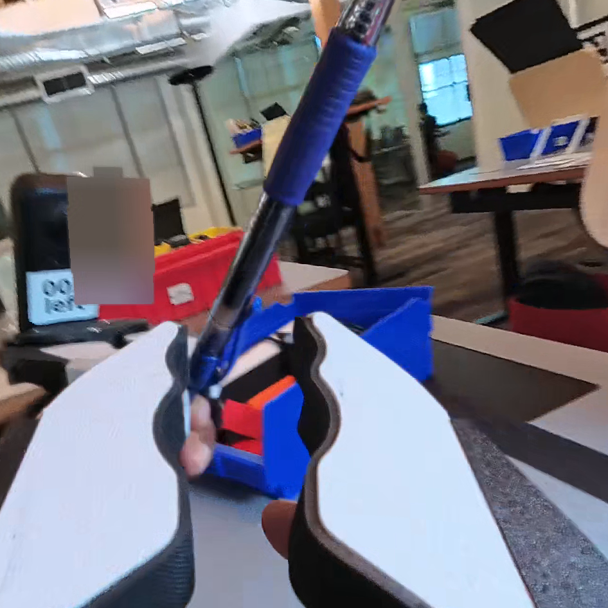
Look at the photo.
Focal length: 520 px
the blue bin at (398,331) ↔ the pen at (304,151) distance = 0.435m
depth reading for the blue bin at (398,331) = 0.546m
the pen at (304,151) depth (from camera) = 0.127m
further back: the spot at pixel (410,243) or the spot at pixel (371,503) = the spot at pixel (410,243)
